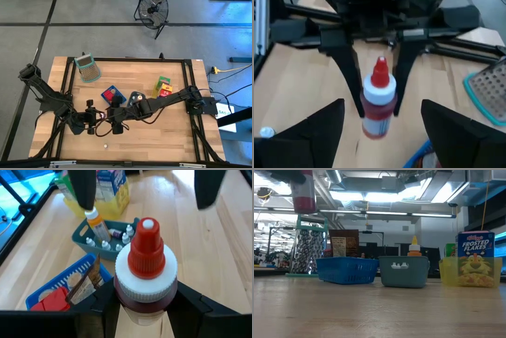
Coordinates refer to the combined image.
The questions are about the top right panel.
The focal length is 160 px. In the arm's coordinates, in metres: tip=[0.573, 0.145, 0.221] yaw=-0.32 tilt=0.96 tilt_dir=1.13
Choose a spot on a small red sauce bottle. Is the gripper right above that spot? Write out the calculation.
Small red sauce bottle: pixel (379, 99)
Spot straight below the gripper: (371, 129)
Offset right in the picture ≈ -0.001 m
Offset up in the picture ≈ 0.011 m
Picture right, in the arm's axes = (cos(yaw), sin(yaw)) = (cos(-0.32), sin(-0.32)) = (0.949, -0.315)
Picture up, in the arm's axes = (-sin(yaw), cos(yaw)) = (0.315, 0.949)
Move = offset right × picture right + offset up × picture up = -0.001 × (0.949, -0.315) + 0.011 × (0.315, 0.949) = (0.003, 0.011) m
Target = tip + move = (0.573, 0.145) + (0.003, 0.011) = (0.576, 0.156) m
Distance to move = √(0.003² + 0.011²) = 0.011 m
Lined up (within 0.02 m)? 0.011 < 0.02, so yes
